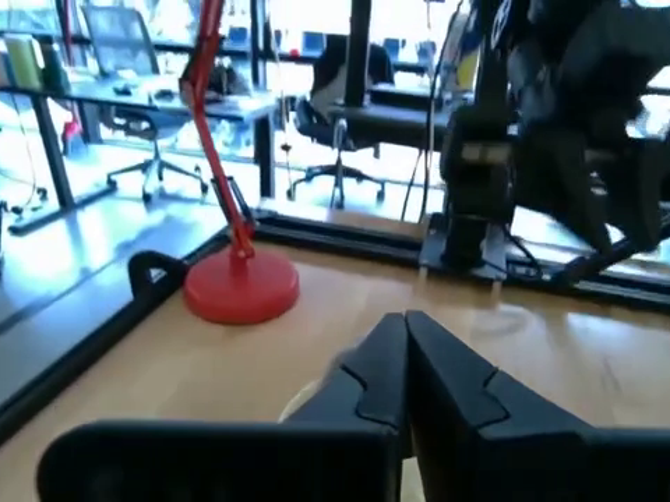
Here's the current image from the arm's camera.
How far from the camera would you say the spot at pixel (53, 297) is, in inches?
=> Roughly 80.8 in.
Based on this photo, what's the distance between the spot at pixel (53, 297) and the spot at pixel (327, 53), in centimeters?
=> I'd say 212.5 cm.
